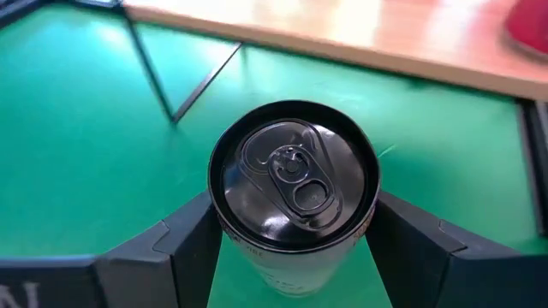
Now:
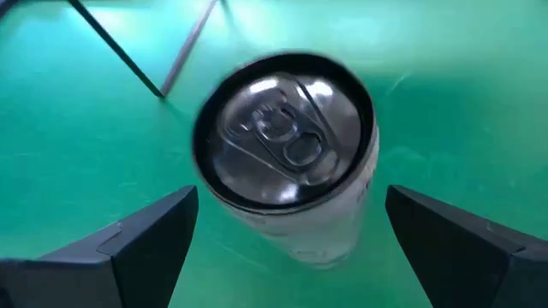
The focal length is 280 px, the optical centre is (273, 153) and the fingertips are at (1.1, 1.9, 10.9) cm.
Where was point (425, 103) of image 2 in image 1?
[404, 175]
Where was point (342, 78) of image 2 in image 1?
[354, 139]
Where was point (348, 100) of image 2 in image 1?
[357, 160]
